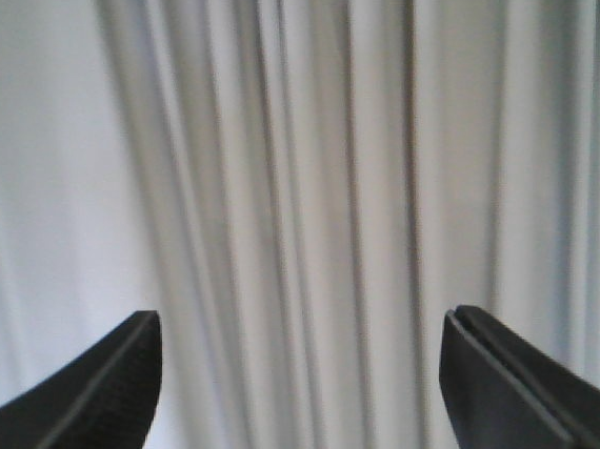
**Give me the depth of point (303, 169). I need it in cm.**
90.0cm.

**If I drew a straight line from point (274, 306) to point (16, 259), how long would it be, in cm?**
45.8cm.

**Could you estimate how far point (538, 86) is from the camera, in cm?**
85.9cm.

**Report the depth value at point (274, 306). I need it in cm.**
102.8cm.

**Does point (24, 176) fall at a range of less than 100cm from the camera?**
Yes.

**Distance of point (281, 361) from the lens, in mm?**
1066mm.

